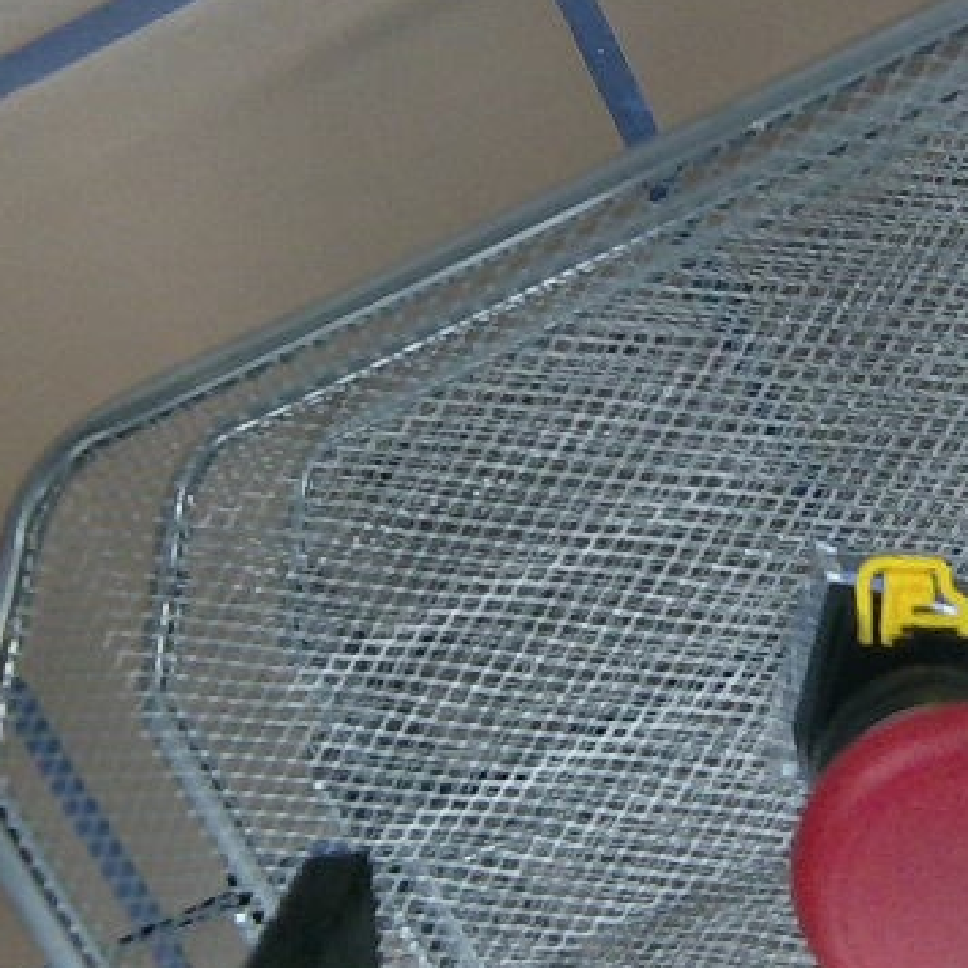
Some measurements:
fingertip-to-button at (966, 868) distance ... 3.1cm.
